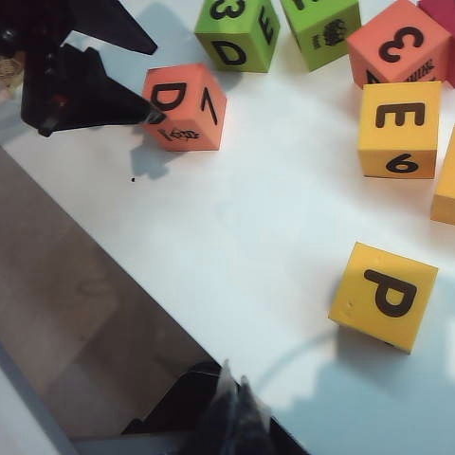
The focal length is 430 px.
Only counting the approach direction, the P-topped block at (383, 293) is forward of the fingertip plane by 13 cm.
The axial distance from the jaws to the green block at (236, 30) is 31 cm.
The TCP must translate sideways to align with the P-topped block at (383, 293), by 7 cm to the right.
